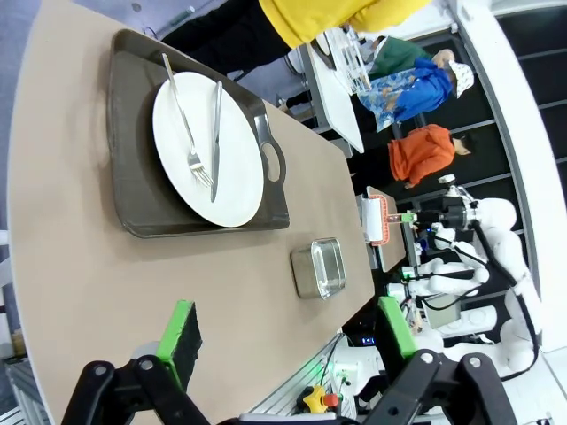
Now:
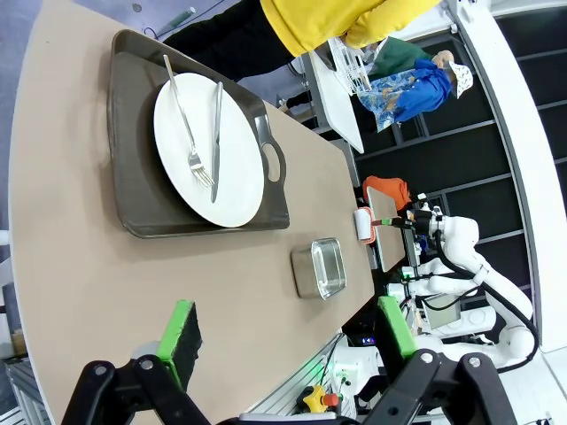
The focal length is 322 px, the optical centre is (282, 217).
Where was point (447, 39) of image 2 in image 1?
[447, 38]
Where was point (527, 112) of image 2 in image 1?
[528, 112]
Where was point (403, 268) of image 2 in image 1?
[403, 268]
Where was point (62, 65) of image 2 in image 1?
[61, 64]
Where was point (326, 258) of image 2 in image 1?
[326, 258]
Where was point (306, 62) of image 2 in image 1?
[306, 62]
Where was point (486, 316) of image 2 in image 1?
[487, 316]
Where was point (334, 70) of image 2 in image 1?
[334, 69]
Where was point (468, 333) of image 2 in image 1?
[468, 333]
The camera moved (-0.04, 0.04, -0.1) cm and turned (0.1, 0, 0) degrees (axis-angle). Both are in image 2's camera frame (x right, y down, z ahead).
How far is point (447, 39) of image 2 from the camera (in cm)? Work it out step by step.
In image 1: (447, 38)
Lens distortion: too large to triangulate
Estimated depth ≈ 387.7 cm
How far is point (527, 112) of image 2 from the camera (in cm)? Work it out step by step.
In image 1: (528, 112)
Lens distortion: too large to triangulate
Estimated depth ≈ 324.1 cm
